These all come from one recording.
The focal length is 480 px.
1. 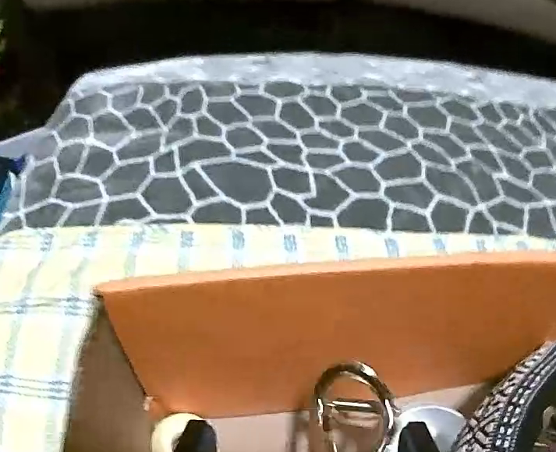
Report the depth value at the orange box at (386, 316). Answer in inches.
About 6.1 inches from the camera.
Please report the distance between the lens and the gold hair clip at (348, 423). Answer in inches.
Close to 6.9 inches.
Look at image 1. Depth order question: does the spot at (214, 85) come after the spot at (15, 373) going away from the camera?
yes
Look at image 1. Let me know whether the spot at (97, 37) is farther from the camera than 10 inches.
yes
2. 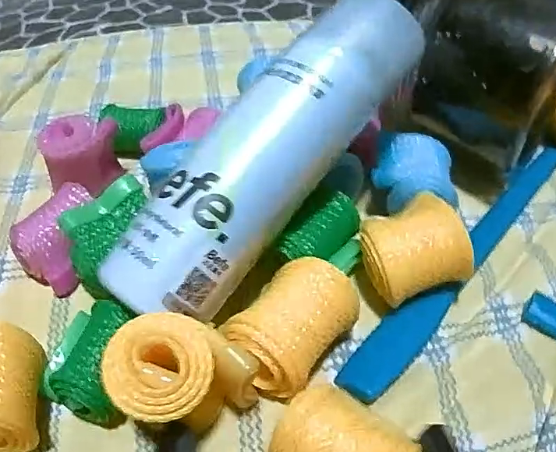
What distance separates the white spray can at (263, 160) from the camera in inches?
Approximately 4.7 inches.
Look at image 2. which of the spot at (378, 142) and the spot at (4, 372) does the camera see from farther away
The spot at (378, 142).
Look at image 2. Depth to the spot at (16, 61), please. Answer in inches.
Its depth is about 10.3 inches.
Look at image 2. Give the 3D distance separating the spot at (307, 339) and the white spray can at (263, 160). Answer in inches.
Straight line: 1.8 inches.
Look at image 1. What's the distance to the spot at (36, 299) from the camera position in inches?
It's 9.1 inches away.
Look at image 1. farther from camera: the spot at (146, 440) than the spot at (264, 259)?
no
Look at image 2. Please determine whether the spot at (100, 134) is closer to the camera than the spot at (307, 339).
no
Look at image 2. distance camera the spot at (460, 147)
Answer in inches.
It's roughly 7.3 inches from the lens.
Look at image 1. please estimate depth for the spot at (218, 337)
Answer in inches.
It's roughly 6.1 inches from the lens.
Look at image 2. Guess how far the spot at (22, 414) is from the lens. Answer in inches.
4.0 inches, roughly.
